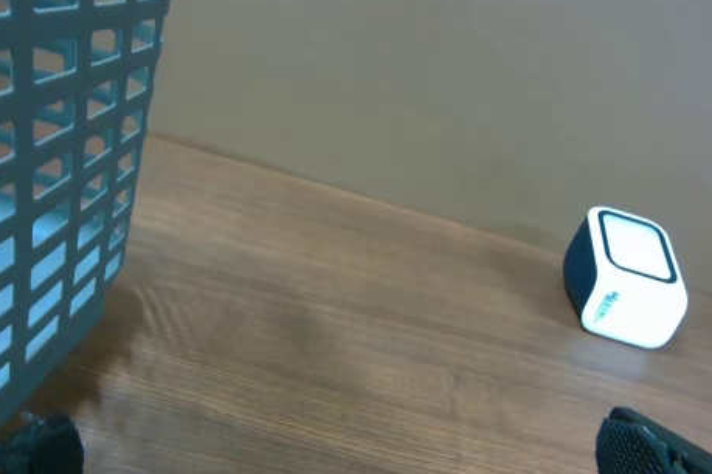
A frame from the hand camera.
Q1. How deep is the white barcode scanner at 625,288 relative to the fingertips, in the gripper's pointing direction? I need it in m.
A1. Around 0.328 m to go.

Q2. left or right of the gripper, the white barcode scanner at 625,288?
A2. I'd say right.

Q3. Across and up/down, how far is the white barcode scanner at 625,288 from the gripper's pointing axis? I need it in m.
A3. Move 0.256 m to the right and 0.152 m down.

